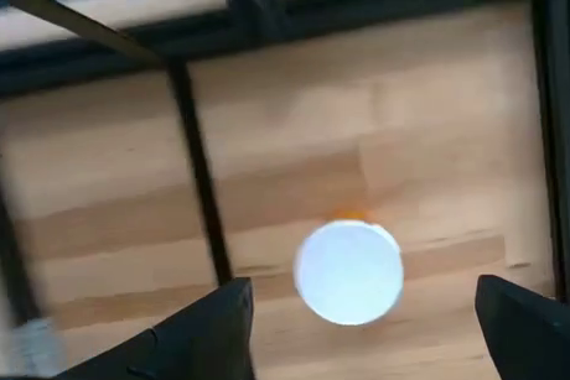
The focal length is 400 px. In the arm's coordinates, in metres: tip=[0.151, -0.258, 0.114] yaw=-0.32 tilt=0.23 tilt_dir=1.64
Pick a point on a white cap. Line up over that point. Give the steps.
White cap: pixel (347, 261)
Spot straight below the gripper: (368, 247)
Error right in the image ≈ -0.009 m
Error up in the image ≈ -0.006 m
Image right, in the arm's axes = (cos(yaw), sin(yaw)) = (cos(-0.32), sin(-0.32)) = (0.949, -0.315)
Image up, in the arm's axes = (-sin(yaw), cos(yaw)) = (0.315, 0.949)
Move = error right × image right + error up × image up = -0.009 × (0.949, -0.315) + (-0.006) × (0.315, 0.949) = (-0.010, -0.003) m
Target = tip + move = (0.151, -0.258) + (-0.010, -0.003) = (0.141, -0.261) m
Distance to move = √((-0.010)² + (-0.003)²) = 0.010 m
Already lined up (within 0.02 m)? 0.010 < 0.02, so yes
